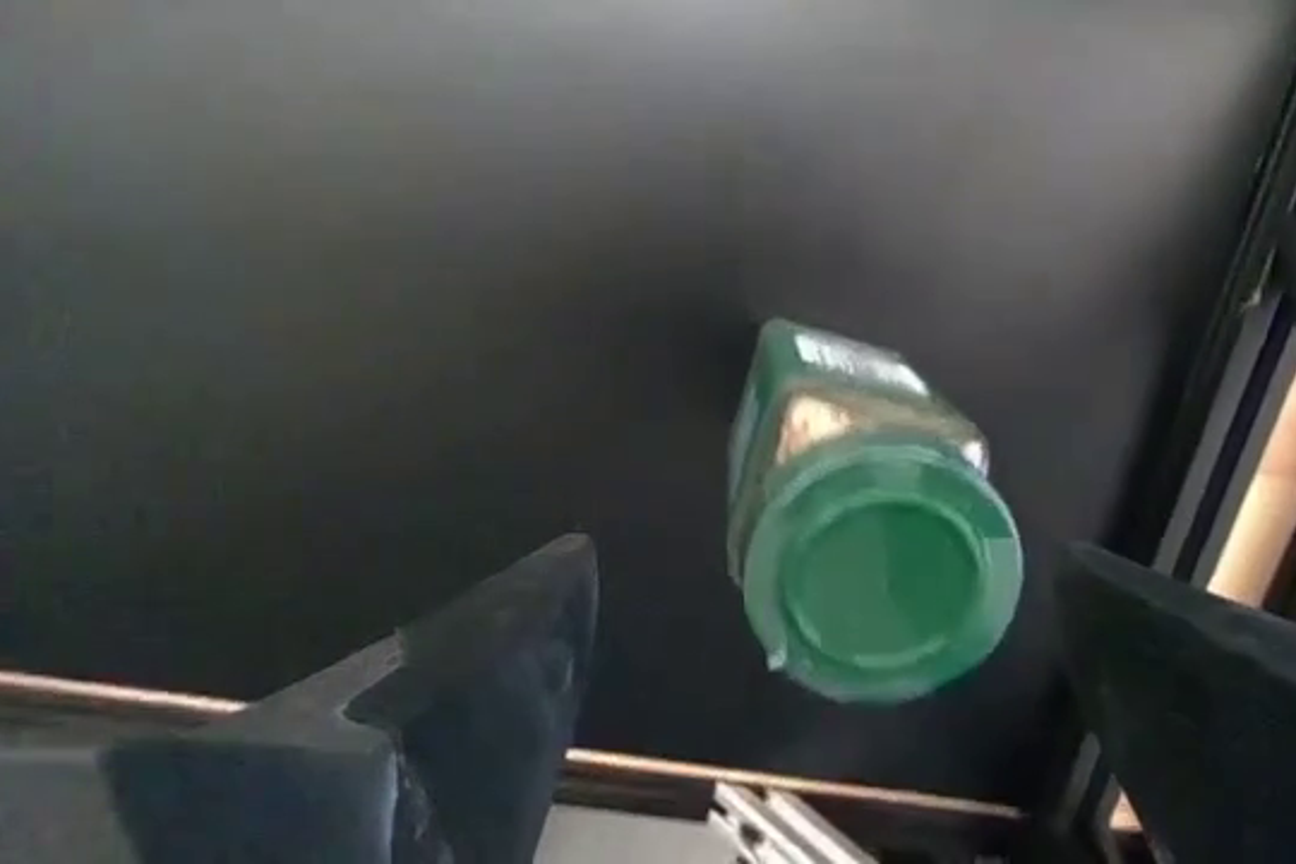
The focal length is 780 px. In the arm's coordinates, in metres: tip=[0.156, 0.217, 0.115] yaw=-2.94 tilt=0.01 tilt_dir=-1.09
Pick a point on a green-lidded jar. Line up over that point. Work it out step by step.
Green-lidded jar: at (870, 541)
Going straight down, the gripper lands at: (820, 513)
Error right in the image ≈ 0.008 m
Error up in the image ≈ -0.005 m
Image right, in the arm's axes = (cos(yaw), sin(yaw)) = (cos(-2.94), sin(-2.94)) = (-0.980, -0.200)
Image up, in the arm's axes = (-sin(yaw), cos(yaw)) = (0.200, -0.980)
Move = error right * image right + error up * image up = 0.008 * (-0.980, -0.200) + (-0.005) * (0.200, -0.980) = (-0.009, 0.003) m
Target = tip + move = (0.156, 0.217) + (-0.009, 0.003) = (0.147, 0.220) m
Length of the move = sqrt((-0.009)^2 + 0.003^2) = 0.009 m
Lined up before moving (within 0.02 m)? 0.009 < 0.02, so yes
